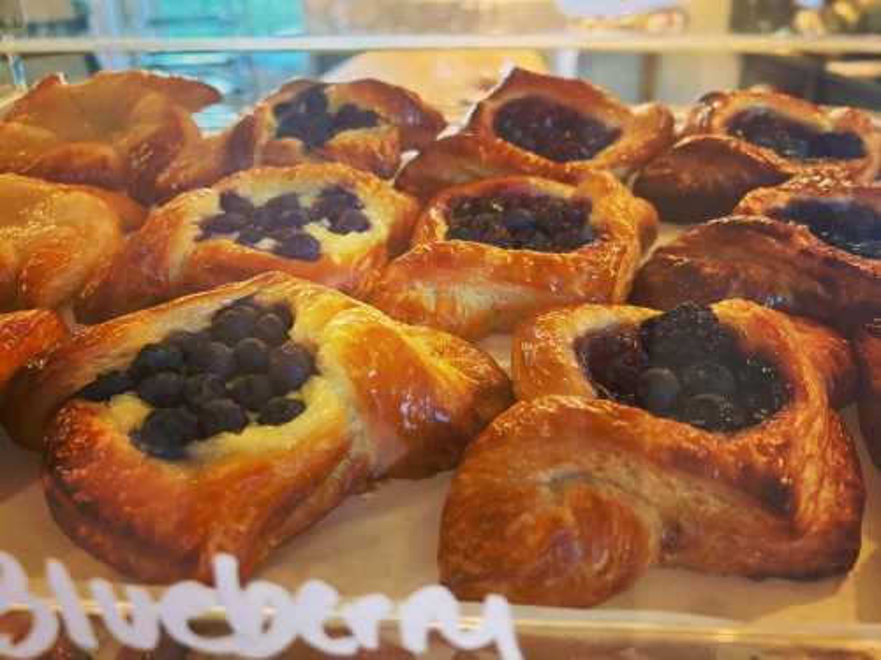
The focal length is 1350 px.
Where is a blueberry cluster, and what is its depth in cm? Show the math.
Position in the image: (214, 379)
Endpoints: (85, 398), (305, 349)
Span in the image = sqrt((305 - 85)^2 + (398 - 349)^2) = 225 px
Actual span ≈ 5.5 cm
Distance from the camera = focal length * actual span / span in the image = 1350 * 5.5 / 225 = 33.0 cm
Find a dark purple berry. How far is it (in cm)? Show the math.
Position in the image: (168, 433)
Endpoints: (136, 444), (198, 421)
Span in the image = sqrt((198 - 136)^2 + (444 - 421)^2) = 66 px
Actual span ≈ 1.6 cm
Distance from the camera = focal length * actual span / span in the image = 1350 * 1.6 / 66 = 32.7 cm
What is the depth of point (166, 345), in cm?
33.8
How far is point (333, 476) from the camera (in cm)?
34.1
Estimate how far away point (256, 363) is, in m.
0.33
